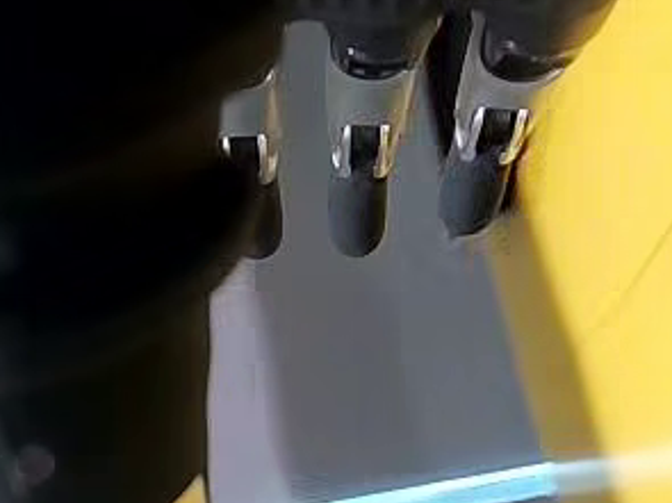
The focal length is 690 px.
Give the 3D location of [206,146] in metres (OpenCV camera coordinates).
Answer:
(-0.012, -0.009, 0.065)

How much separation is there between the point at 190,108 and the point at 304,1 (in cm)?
2.9

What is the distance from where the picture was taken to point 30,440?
0.201 feet

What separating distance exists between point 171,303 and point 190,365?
1.1 centimetres

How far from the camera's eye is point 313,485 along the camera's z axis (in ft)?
2.975

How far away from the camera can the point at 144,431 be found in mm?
67

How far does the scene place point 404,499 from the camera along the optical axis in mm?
878

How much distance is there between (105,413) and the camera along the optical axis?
63 millimetres

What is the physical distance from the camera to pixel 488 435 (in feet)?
2.941

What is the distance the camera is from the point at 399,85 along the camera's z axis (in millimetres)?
151

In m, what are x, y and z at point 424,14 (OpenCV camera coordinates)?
(0.011, -0.027, 0.088)

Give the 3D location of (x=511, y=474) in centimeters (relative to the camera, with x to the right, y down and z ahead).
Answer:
(22.9, 28.9, 86.8)

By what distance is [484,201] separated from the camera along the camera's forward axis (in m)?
0.184

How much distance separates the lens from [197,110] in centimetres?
5.9
